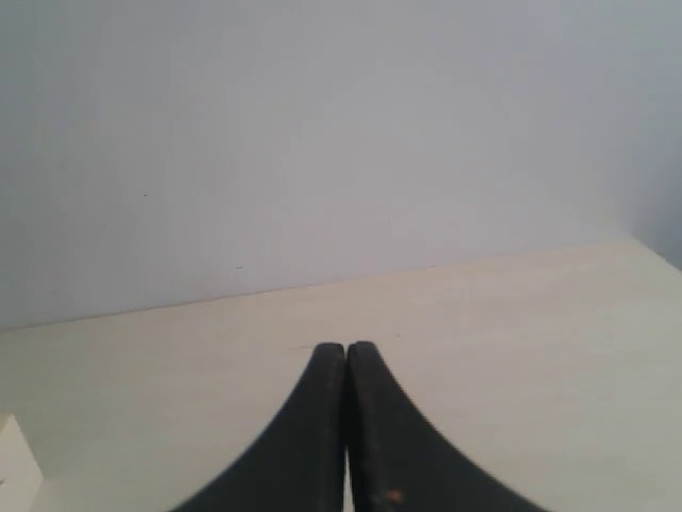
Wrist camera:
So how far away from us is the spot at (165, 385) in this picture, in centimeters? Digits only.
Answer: 56.6
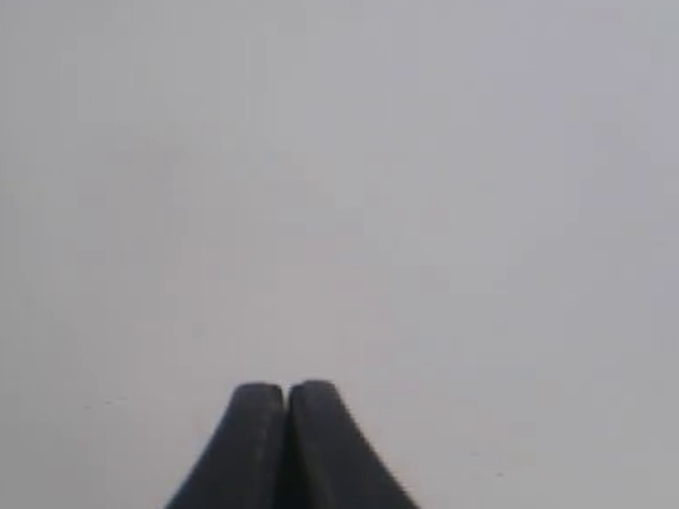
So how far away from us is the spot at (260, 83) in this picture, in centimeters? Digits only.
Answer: 61.8
